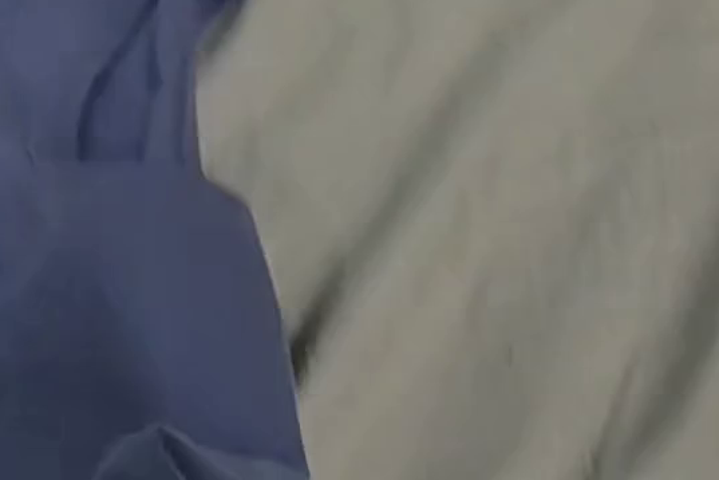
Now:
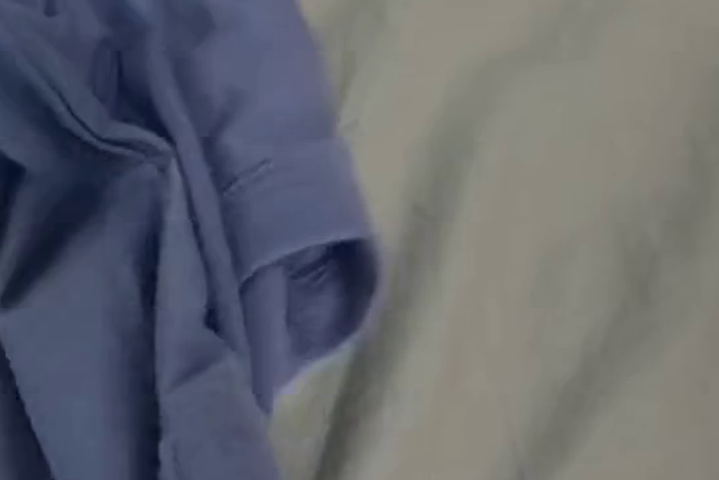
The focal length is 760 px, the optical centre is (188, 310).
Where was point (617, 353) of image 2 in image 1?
[378, 8]
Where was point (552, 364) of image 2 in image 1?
[337, 13]
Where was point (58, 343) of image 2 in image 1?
[69, 11]
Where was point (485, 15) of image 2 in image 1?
out of view
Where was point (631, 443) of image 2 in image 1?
[388, 41]
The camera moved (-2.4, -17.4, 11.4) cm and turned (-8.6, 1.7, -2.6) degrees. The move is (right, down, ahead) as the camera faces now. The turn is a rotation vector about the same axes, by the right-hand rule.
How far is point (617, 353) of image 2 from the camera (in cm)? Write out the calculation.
Match in image 1: (378, 8)
Lens distortion: too large to triangulate
Depth ≈ 15.9 cm
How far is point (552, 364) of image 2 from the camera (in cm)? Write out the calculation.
Match in image 1: (337, 13)
Lens distortion: too large to triangulate
Depth ≈ 16.0 cm
